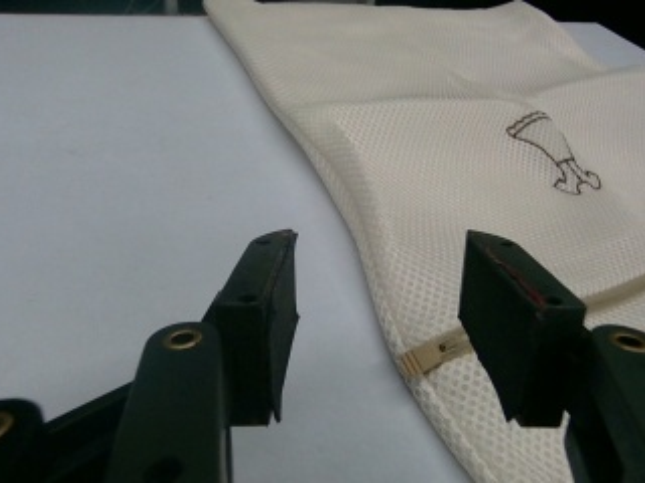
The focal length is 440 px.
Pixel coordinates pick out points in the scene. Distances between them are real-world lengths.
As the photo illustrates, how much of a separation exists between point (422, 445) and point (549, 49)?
49.9 cm

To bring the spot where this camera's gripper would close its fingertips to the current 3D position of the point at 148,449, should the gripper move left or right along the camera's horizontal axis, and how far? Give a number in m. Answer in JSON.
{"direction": "left", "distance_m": 0.034}

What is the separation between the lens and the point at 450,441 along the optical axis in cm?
16.5

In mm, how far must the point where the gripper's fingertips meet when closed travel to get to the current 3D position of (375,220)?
129

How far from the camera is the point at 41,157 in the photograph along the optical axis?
0.778 feet

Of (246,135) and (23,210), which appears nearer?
(23,210)

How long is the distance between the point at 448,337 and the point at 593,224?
157 millimetres

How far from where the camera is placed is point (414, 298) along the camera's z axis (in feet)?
0.682

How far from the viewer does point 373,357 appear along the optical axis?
189 millimetres

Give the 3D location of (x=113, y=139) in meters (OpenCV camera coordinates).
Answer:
(-0.121, -0.059, 0.258)

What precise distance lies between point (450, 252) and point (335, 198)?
7.2 cm

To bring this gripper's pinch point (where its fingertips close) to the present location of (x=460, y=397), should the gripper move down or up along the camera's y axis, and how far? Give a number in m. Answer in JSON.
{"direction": "down", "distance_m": 0.056}

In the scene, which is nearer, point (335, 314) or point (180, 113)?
point (335, 314)

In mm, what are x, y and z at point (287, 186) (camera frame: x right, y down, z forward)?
(-20, -32, 257)

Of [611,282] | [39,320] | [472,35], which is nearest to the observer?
[39,320]

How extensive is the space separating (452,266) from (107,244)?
170mm

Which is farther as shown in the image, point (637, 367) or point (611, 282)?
point (611, 282)

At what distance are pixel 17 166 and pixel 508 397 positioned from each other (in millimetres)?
254

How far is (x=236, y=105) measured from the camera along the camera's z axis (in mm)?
305

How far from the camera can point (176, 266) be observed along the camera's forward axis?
0.670ft

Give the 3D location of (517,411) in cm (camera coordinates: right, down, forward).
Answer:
(3.5, 3.1, 7.7)

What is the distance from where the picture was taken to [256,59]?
0.347 m

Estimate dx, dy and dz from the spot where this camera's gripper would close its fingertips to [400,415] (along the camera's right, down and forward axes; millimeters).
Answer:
(17, 62, 60)

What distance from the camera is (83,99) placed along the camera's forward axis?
0.914 feet

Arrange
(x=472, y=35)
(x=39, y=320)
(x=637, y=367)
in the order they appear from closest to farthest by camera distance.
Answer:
(x=637, y=367) < (x=39, y=320) < (x=472, y=35)

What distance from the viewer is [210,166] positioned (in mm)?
257

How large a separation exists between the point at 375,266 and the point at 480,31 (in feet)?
1.350
